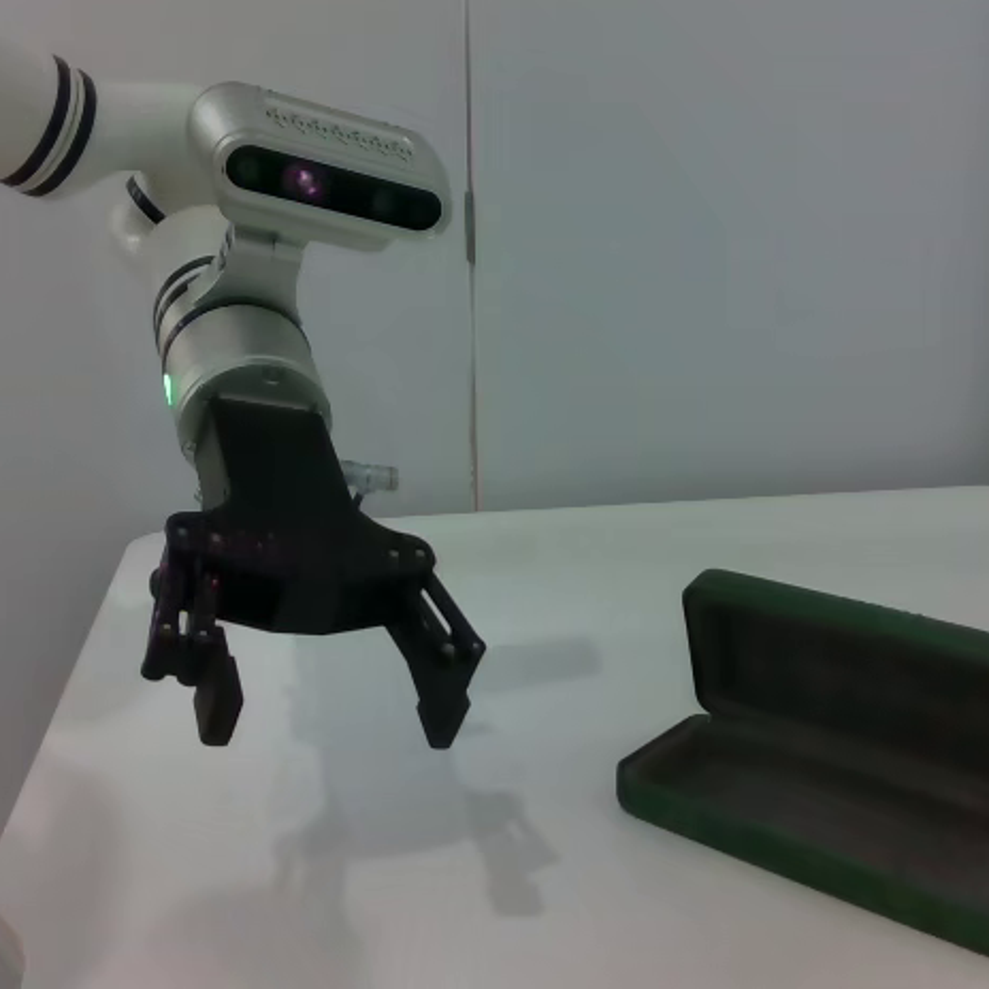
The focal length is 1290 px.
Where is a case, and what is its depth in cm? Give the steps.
Location: (915, 766)
Edges: (831, 894), (933, 621)
Size in pixels = √((933 − 831)² + (894 − 621)²) = 291 px
Real size ≈ 10.7 cm
Distance = focal length × real size / size in pixels = 1290 × 10.7 / 291 = 47.4 cm
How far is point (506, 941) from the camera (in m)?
0.429
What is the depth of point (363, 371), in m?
0.817
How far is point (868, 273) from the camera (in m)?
0.866
